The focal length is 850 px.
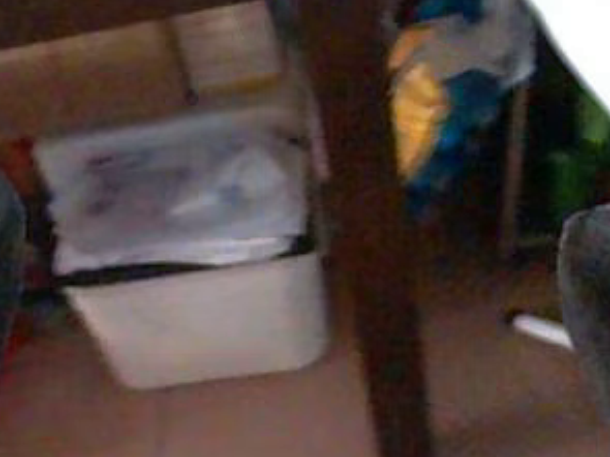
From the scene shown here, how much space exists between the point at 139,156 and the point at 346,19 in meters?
0.588

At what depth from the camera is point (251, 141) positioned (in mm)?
1073

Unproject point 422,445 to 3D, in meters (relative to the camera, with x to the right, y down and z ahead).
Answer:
(0.123, 0.226, 0.906)

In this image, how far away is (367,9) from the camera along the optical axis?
1.879 ft

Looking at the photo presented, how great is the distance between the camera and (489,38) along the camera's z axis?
899mm

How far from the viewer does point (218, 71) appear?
1.135m

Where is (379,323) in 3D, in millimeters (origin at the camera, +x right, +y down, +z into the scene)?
(68, 87, 786)

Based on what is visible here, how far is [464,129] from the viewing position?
921mm

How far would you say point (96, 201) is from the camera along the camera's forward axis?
1.042 metres

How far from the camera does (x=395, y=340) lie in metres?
0.802

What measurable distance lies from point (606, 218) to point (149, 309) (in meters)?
0.949

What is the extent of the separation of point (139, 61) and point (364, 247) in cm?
50.9

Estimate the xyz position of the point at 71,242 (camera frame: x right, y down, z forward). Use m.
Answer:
(-0.279, 0.018, 0.991)

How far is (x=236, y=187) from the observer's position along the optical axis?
1.001 metres

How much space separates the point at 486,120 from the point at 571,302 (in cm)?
84.7

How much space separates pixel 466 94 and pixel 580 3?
0.593 m

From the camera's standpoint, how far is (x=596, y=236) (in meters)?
0.100
